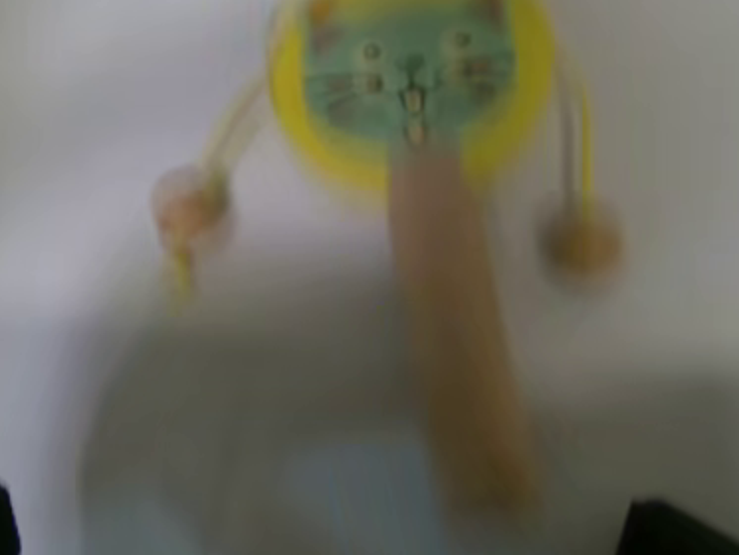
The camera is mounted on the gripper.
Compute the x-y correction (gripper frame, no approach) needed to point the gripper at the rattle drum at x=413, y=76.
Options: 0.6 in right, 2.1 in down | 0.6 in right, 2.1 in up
0.6 in right, 2.1 in up
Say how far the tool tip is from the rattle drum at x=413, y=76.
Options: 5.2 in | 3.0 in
3.0 in
